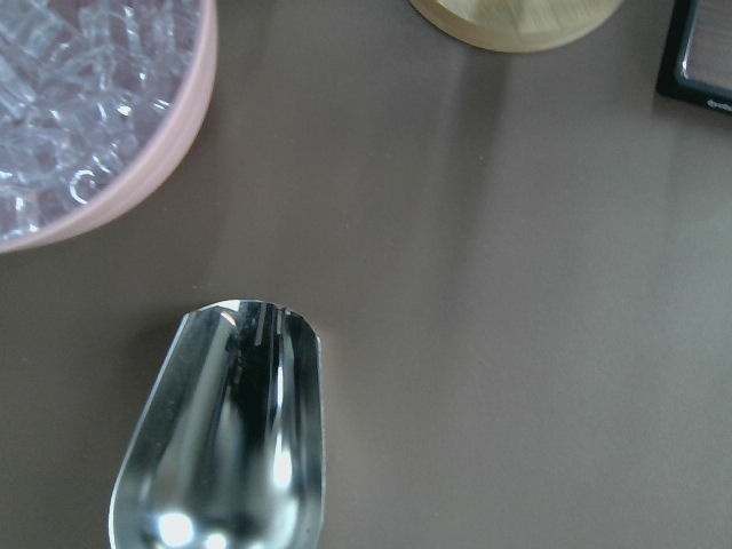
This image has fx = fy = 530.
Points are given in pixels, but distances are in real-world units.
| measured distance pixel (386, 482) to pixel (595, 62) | 257 millimeters |
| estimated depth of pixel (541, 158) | 291 millimeters |
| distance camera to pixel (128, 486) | 246 millimeters |
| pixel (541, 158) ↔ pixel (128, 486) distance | 267 millimeters |
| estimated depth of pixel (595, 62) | 294 millimeters |
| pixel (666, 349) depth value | 285 millimeters |
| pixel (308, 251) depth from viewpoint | 286 millimeters |
